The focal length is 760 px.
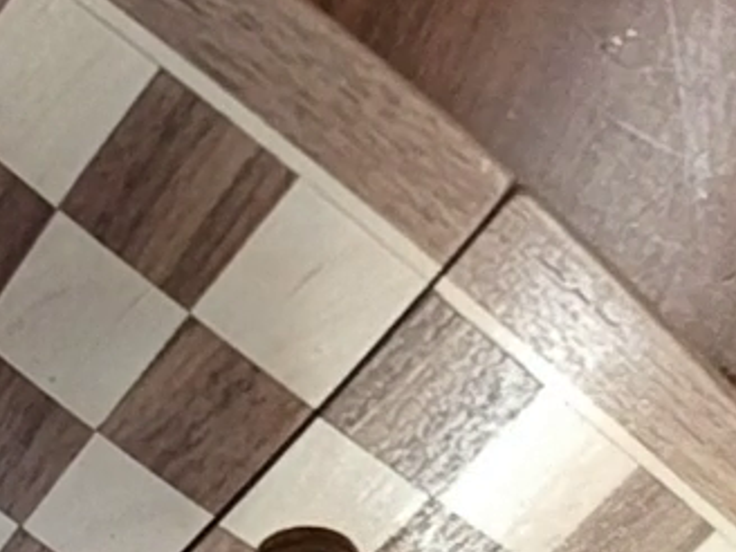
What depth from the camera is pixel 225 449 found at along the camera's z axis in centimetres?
13.6

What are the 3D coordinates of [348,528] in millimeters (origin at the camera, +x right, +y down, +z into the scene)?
(-3, 49, 142)

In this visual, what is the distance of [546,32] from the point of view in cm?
14.6

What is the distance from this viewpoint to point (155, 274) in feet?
0.417

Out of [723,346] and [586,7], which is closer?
[586,7]

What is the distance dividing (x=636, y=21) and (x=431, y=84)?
0.046 m

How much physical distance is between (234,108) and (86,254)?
1.44 inches

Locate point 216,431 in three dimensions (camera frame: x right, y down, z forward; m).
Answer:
(-0.028, 0.029, 0.135)

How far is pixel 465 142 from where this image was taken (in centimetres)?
12.5

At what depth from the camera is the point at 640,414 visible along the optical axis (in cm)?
14.0

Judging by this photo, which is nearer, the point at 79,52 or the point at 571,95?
the point at 79,52

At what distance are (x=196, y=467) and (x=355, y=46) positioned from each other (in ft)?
0.268

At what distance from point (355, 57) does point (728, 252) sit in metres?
0.098

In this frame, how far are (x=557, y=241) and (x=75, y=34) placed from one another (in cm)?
9.0

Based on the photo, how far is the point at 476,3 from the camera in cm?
14.3

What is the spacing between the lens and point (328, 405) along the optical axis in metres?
0.135

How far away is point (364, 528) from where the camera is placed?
0.143 m

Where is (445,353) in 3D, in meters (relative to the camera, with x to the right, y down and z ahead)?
(0.014, 0.014, 0.134)

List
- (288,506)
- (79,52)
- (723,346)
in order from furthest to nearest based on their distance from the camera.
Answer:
(723,346) → (288,506) → (79,52)

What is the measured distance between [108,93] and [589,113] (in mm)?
95

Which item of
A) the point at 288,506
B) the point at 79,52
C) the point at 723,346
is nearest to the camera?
the point at 79,52

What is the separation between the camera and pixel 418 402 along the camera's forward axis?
0.136 meters

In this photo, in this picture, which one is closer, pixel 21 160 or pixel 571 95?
pixel 21 160
